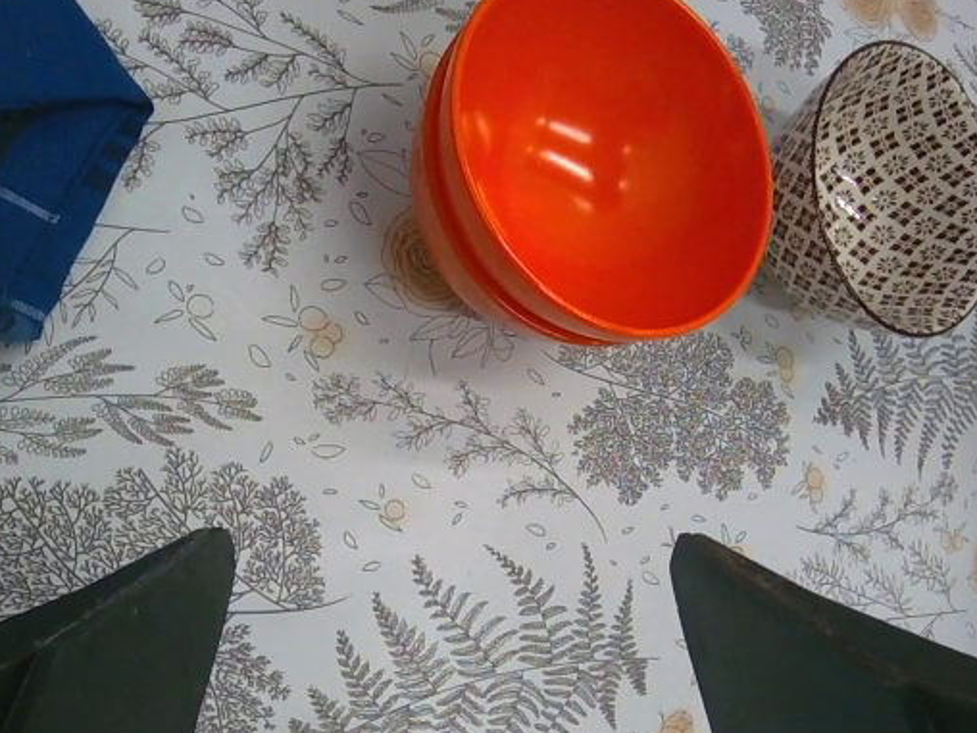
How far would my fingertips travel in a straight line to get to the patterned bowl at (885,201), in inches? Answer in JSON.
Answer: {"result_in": 12.3}
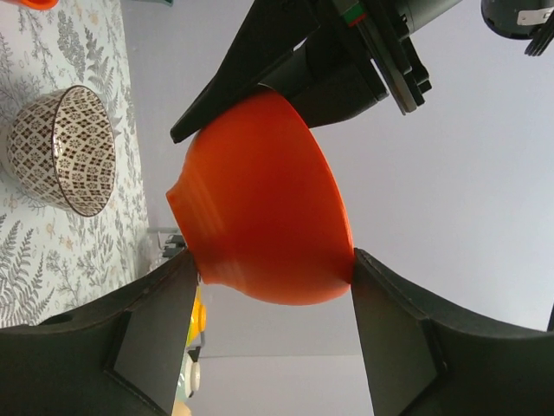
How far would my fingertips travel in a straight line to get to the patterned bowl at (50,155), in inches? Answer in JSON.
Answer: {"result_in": 8.1}
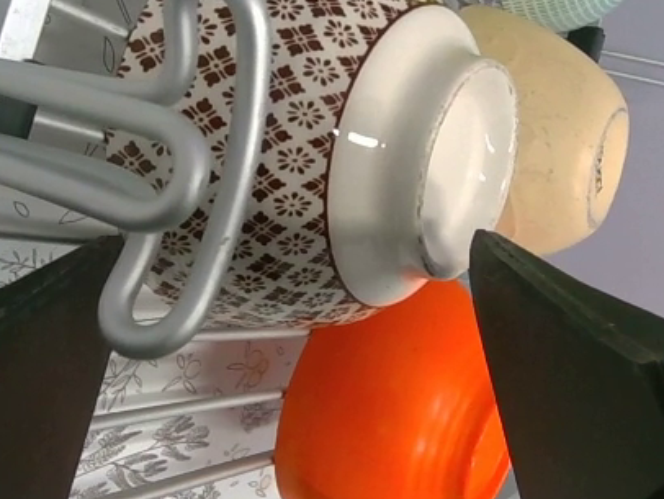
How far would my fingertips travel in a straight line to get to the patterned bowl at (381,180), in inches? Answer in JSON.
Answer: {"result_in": 1.5}
